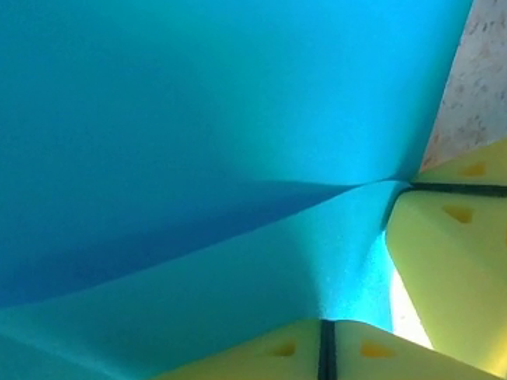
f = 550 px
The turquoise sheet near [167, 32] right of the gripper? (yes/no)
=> No.
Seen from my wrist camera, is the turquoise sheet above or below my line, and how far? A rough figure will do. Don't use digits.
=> Six centimetres up.
